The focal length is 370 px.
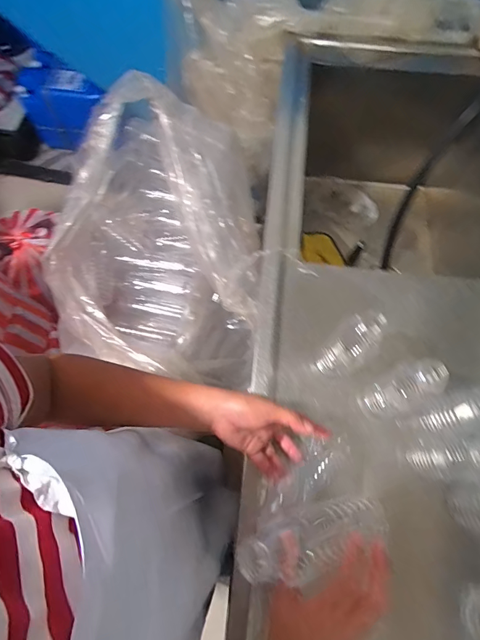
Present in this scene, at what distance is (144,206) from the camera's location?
2.946ft

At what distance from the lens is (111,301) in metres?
0.81

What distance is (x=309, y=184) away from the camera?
1148 mm

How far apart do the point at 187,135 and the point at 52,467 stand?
2.342ft

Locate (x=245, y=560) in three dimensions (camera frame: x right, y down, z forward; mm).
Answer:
(4, 193, 296)

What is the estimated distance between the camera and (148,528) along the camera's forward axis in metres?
0.30

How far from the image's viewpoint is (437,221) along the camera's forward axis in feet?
3.59

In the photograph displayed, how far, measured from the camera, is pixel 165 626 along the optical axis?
0.28 meters

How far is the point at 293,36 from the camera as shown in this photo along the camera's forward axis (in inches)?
34.19

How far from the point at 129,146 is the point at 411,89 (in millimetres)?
695

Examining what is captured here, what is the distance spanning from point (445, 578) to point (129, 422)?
493 millimetres

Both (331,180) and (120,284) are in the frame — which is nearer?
(120,284)

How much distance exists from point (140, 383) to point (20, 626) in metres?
0.24

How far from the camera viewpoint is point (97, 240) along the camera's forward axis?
0.79 metres

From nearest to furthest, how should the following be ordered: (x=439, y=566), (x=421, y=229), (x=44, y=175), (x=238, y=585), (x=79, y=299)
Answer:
(x=238, y=585) → (x=439, y=566) → (x=79, y=299) → (x=421, y=229) → (x=44, y=175)

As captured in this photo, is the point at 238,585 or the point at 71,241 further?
the point at 71,241

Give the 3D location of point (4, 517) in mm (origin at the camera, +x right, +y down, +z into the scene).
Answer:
(-139, 116, 216)

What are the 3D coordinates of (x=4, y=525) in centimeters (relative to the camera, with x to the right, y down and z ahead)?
(-13.7, 12.0, 21.4)

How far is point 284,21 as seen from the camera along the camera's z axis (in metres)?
0.86

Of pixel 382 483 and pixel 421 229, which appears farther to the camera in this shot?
pixel 421 229

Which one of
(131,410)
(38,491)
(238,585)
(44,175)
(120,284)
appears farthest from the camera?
(44,175)

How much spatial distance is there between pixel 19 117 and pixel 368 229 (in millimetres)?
1731

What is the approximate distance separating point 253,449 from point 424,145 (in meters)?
1.01
